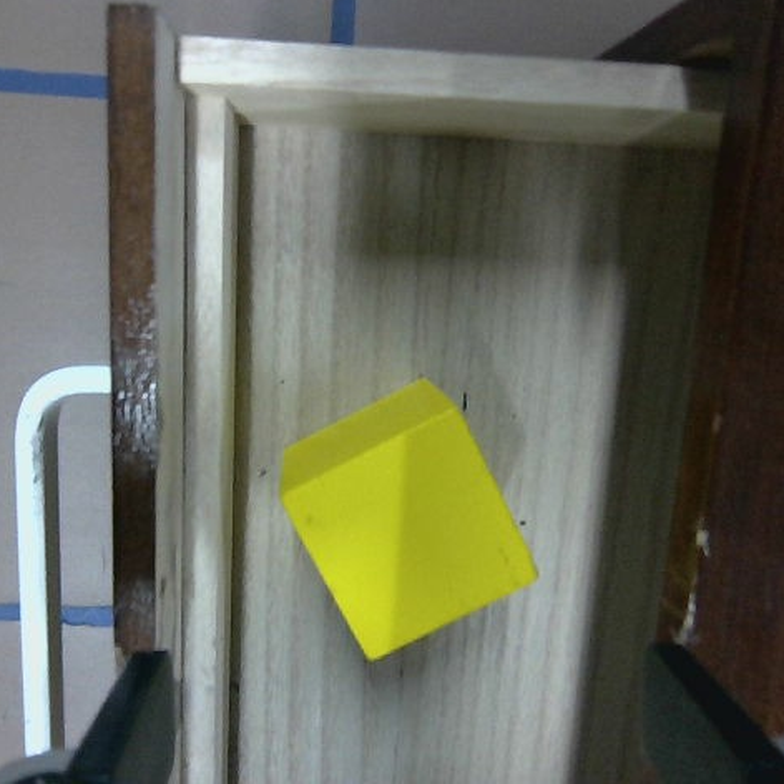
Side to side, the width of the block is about 2 inches.
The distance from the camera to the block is 8 inches.
